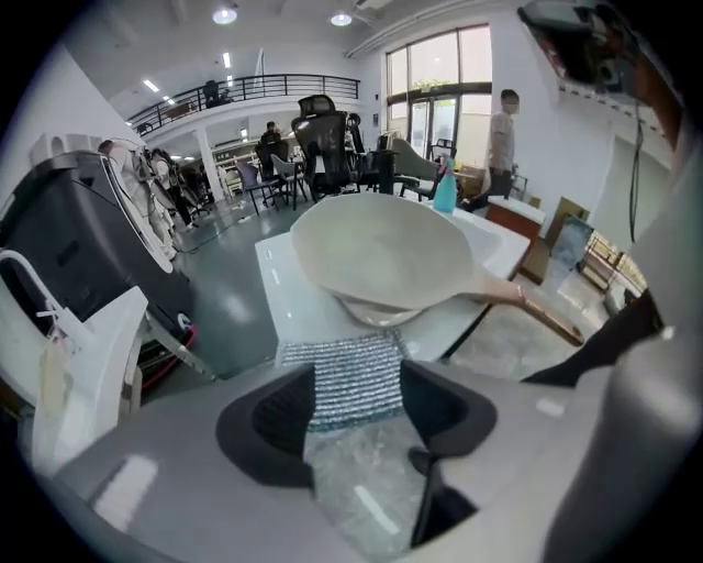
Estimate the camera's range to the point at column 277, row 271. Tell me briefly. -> The point at column 277, row 271 is at a depth of 30.0 centimetres.
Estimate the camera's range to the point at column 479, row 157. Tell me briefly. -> The point at column 479, row 157 is at a depth of 279.6 centimetres.
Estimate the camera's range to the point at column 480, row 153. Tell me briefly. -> The point at column 480, row 153 is at a depth of 272.3 centimetres.
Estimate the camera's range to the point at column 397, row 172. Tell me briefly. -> The point at column 397, row 172 is at a depth of 116.0 centimetres.
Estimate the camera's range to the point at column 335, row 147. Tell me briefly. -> The point at column 335, row 147 is at a depth of 122.0 centimetres.
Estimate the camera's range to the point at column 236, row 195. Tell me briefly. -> The point at column 236, row 195 is at a depth of 423.5 centimetres.
